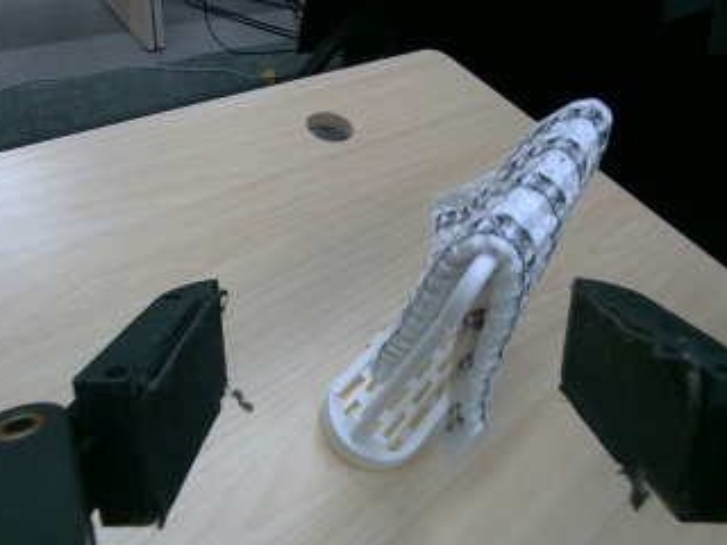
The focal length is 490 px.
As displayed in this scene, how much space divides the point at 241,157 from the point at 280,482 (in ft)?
0.947

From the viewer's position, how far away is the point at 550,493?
323 millimetres

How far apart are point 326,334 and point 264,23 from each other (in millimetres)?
1850

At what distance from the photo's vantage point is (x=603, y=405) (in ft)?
0.278

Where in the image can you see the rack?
(387, 414)

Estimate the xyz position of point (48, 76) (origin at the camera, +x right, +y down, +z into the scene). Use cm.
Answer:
(-92.8, -58.0, 143.2)

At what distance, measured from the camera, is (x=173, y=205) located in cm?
40.0

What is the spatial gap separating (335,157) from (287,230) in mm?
111

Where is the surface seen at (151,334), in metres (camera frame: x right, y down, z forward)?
(-0.032, 0.009, 0.074)

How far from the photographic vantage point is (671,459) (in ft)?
0.227

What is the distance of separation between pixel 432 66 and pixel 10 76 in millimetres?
1372

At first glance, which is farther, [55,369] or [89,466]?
[55,369]

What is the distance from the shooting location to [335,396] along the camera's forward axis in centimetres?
30.6

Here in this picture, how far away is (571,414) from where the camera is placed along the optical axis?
0.363 meters

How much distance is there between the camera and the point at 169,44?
167.1 centimetres

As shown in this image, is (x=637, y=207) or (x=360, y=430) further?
(x=637, y=207)

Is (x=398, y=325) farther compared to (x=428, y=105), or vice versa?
(x=428, y=105)

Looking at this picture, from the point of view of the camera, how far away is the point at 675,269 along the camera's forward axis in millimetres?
493

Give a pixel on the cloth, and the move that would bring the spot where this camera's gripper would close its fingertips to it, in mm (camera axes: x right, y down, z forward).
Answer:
(523, 214), offset (49, -28, 63)
